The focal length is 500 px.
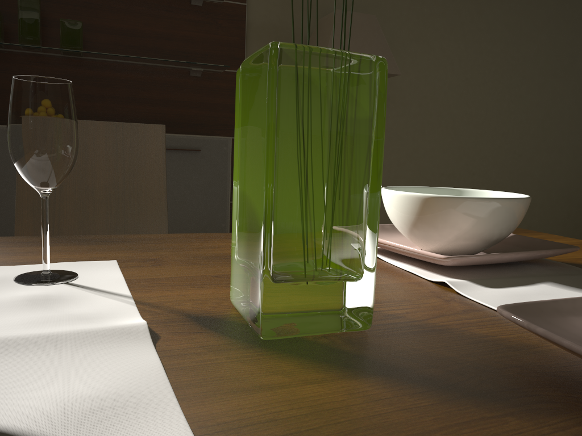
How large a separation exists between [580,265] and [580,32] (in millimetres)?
4083

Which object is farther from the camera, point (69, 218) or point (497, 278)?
point (69, 218)

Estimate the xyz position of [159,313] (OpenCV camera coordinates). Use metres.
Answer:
(-0.13, 0.09, 0.50)

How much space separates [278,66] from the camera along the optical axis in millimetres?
406

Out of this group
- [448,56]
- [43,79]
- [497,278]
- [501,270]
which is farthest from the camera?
[448,56]

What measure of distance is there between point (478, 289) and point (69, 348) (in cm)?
47

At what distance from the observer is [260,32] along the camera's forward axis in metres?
3.17

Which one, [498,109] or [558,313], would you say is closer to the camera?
[558,313]

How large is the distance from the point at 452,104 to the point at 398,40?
25.2 inches

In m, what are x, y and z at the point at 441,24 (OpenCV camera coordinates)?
(1.08, -1.40, 3.62)

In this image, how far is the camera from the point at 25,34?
251cm

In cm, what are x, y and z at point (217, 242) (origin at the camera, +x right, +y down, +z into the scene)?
(-13, 4, 90)

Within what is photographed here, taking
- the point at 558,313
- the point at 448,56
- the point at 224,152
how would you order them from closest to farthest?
1. the point at 558,313
2. the point at 224,152
3. the point at 448,56

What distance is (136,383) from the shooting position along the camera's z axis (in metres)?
0.34

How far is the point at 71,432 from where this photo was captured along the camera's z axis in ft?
0.91

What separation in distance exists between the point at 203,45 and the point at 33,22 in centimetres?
92

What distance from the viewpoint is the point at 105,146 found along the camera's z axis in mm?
1295

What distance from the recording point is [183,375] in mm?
364

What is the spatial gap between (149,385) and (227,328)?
5.1 inches

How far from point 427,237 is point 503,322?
0.27 m

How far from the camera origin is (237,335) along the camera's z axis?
449 millimetres

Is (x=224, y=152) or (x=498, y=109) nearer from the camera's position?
(x=224, y=152)

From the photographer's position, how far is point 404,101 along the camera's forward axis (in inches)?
142
